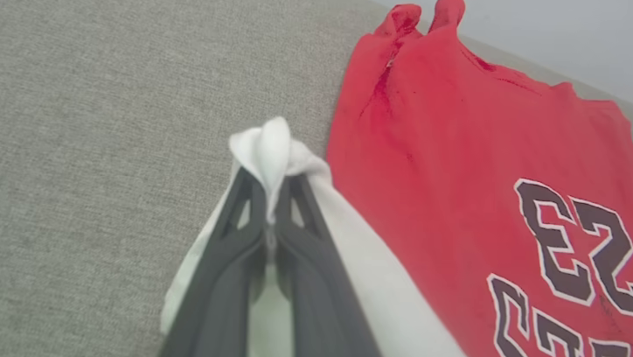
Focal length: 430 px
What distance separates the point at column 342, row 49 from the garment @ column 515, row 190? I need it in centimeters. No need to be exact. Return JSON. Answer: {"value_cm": 16}
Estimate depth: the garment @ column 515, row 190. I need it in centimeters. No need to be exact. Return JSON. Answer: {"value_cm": 29}
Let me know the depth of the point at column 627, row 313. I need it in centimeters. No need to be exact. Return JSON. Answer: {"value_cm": 26}
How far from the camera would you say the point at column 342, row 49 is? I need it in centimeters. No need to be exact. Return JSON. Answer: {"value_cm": 33}
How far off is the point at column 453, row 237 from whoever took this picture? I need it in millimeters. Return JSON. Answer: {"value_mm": 243}
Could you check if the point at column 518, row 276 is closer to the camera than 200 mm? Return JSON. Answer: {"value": false}
